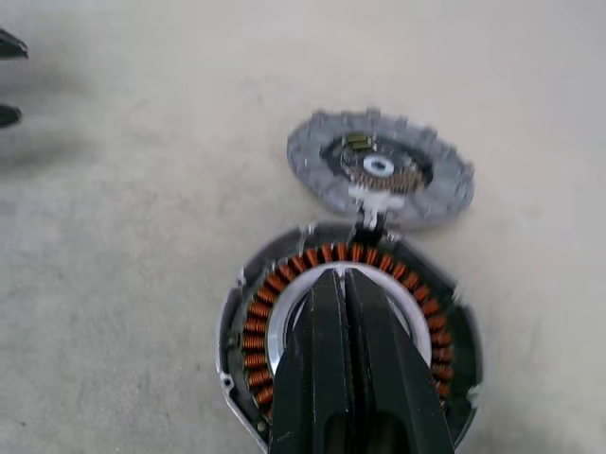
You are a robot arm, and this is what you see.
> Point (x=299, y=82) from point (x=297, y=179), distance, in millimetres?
Estimated: 74 mm.
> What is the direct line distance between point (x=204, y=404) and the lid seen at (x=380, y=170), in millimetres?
roughly 114 mm
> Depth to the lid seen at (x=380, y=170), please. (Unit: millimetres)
Approximately 165 mm.
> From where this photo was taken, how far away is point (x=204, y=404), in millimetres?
117 mm from the camera.
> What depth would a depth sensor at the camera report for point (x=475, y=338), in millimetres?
109 mm or so.
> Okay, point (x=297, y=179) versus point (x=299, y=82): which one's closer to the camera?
point (x=297, y=179)
